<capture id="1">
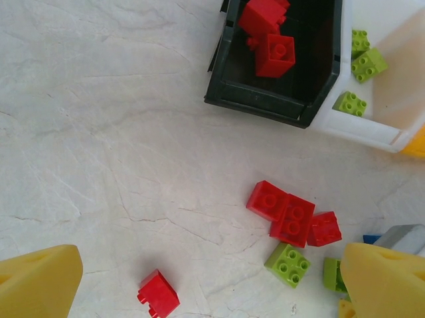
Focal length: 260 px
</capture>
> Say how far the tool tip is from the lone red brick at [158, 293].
Roughly 15.6 cm.
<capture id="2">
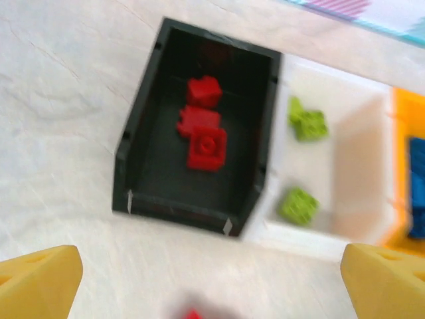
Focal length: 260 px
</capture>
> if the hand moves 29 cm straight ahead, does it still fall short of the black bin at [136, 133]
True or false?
False.
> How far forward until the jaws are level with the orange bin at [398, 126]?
17.3 cm along the approach axis.
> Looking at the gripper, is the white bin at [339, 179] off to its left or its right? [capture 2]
Right, judging by the image.
